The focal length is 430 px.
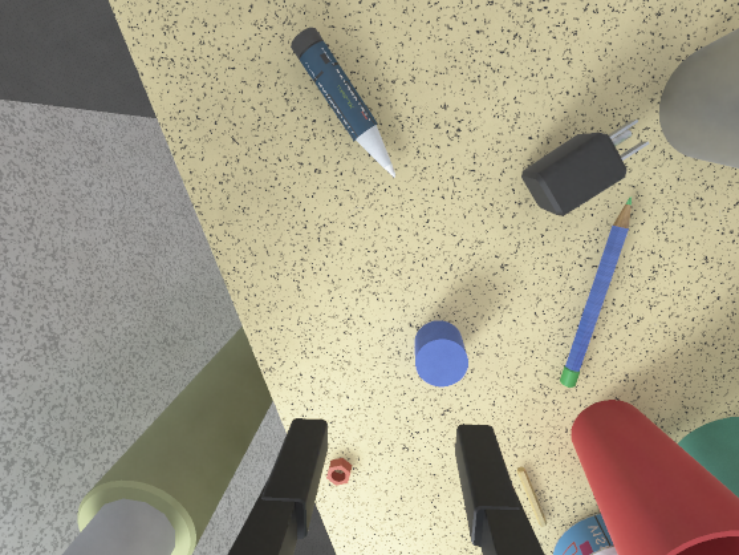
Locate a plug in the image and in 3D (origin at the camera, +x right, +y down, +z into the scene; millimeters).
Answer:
(579, 170), at (104, -53, 207)

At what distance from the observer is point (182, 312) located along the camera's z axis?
2.364ft

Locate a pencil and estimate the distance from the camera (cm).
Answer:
(596, 296), 25.4 cm

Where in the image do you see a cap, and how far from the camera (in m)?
(439, 353), 0.252 m

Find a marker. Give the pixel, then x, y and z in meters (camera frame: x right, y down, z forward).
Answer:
(340, 94), at (-0.015, -0.097, 0.227)

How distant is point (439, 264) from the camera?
0.27 meters

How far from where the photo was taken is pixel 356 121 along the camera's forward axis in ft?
0.76

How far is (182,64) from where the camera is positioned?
0.806 feet

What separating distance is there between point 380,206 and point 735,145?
0.17 m

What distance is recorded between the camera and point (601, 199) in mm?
246

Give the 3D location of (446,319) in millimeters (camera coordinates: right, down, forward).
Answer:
(51, 28, 276)

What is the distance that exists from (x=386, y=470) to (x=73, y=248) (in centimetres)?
47.5

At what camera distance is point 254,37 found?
0.782 feet

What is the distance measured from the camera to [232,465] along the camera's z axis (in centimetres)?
39.1

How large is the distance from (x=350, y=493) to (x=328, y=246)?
0.19 metres

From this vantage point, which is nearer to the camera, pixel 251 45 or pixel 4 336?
pixel 251 45

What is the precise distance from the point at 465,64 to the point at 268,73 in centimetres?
11.0

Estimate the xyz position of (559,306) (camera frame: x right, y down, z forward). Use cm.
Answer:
(12.2, 1.9, 26.7)

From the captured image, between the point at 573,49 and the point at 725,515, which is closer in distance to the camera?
the point at 725,515

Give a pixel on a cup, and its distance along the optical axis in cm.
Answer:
[678,514], 18.7 cm

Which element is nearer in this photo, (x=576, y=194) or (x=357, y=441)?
(x=576, y=194)

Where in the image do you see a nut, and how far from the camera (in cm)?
(338, 477), 31.4 cm

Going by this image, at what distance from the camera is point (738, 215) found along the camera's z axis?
24.2 cm
